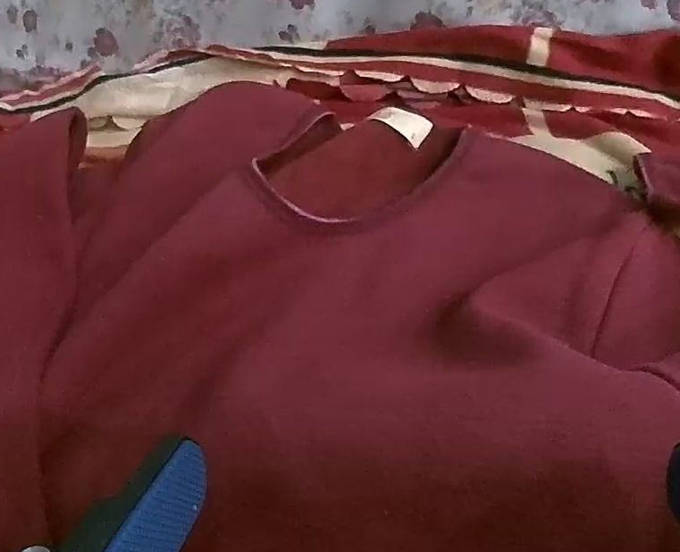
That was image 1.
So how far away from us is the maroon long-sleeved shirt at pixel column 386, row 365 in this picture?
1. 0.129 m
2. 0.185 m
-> 2
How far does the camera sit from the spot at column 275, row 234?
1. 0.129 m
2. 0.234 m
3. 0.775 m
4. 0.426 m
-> 2
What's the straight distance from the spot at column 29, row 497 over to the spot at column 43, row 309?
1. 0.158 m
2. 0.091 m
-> 2
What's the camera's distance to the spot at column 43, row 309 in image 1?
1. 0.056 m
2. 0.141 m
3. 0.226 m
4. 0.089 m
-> 3
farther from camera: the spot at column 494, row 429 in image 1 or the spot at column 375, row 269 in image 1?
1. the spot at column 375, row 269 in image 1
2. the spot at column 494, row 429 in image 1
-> 1
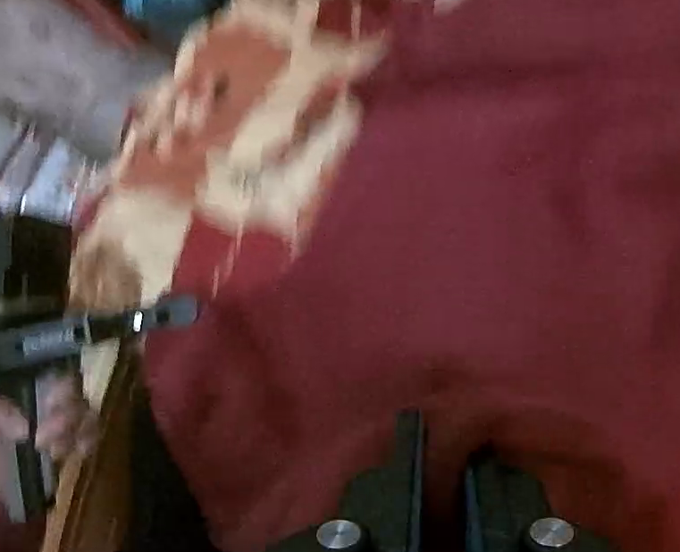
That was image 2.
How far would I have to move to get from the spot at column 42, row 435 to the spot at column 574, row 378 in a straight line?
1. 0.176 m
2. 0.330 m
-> 2
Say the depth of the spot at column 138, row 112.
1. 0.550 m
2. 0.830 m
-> 2
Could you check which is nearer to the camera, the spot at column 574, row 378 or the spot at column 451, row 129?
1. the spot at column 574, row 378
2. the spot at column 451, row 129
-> 1
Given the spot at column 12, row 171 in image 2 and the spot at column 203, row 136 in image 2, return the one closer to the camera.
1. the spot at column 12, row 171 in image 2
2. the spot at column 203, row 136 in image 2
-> 2
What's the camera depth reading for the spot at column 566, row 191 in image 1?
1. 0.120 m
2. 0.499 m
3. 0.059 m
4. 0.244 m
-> 4
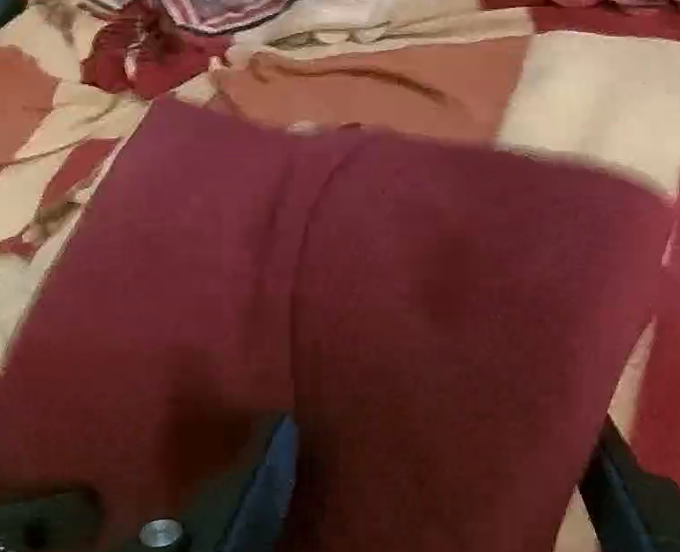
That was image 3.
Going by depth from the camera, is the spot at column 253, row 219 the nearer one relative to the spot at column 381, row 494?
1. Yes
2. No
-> 2
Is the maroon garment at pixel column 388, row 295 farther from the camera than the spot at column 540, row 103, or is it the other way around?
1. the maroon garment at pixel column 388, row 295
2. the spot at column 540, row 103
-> 2
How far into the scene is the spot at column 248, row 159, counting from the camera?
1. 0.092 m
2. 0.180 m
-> 2
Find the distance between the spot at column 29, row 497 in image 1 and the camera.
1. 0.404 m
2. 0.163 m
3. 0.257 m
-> 2
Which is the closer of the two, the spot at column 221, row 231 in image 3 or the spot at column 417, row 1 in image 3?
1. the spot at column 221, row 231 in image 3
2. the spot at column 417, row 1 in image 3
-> 1
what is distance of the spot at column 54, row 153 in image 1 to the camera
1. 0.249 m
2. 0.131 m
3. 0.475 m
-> 1
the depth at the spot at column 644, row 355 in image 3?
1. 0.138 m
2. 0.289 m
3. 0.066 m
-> 1
